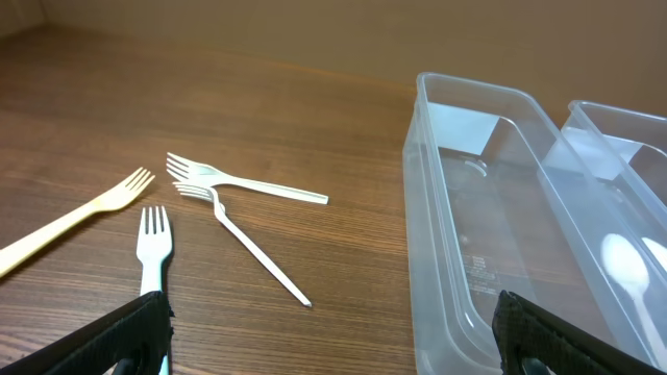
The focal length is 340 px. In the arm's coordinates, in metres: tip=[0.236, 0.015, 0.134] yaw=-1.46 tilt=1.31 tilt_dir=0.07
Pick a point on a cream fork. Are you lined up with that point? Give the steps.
Cream fork: at (72, 217)
Where the gripper would land if lowered vertically: below the picture
Error right in the picture ≈ -0.196 m
Error up in the picture ≈ 0.141 m
Picture right, in the arm's axes = (cos(yaw), sin(yaw)) = (cos(-1.46), sin(-1.46)) = (0.111, -0.994)
Picture up, in the arm's axes = (-sin(yaw), cos(yaw)) = (0.994, 0.111)
Move = error right · picture right + error up · picture up = -0.196 · (0.111, -0.994) + 0.141 · (0.994, 0.111) = (0.118, 0.210) m
Goal = tip + move = (0.236, 0.015) + (0.118, 0.210) = (0.354, 0.225) m
Length of the move = √(0.118² + 0.210²) = 0.241 m
Lined up (within 0.02 m)? 0.241 ≥ 0.02, so no
